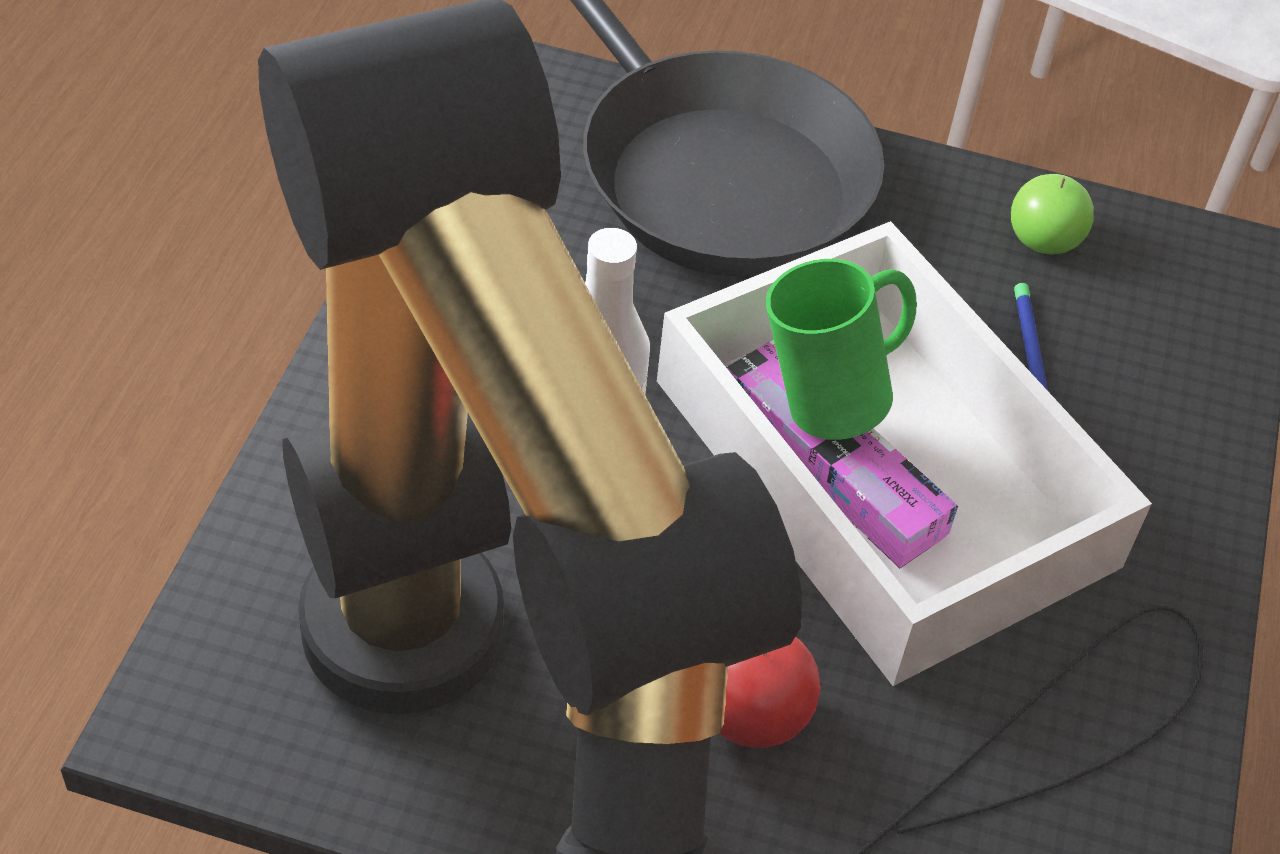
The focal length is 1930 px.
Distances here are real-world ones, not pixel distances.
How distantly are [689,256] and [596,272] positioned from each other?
287 mm

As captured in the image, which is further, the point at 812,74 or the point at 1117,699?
the point at 812,74

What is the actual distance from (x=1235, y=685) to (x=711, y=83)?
654mm

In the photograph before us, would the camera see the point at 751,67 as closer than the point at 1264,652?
Yes

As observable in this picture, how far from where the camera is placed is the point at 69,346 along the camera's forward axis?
264.0 centimetres

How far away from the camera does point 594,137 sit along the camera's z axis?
153.9cm

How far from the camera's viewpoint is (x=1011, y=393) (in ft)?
4.495

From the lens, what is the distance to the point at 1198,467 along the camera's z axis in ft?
4.634

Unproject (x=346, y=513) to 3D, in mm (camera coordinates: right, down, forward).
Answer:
(-168, 49, 1101)

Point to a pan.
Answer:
[727,154]

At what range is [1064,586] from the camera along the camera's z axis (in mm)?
1315

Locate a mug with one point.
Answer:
(839, 358)

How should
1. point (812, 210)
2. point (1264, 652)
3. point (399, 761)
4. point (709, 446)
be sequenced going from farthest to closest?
point (1264, 652), point (812, 210), point (709, 446), point (399, 761)

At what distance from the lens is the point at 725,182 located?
1563mm

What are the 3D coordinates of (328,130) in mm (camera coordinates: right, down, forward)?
(-132, -126, 818)

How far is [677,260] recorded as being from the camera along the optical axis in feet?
4.905

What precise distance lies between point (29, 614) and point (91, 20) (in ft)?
3.713

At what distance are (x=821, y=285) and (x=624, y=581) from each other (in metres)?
0.493

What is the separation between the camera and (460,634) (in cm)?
123.7
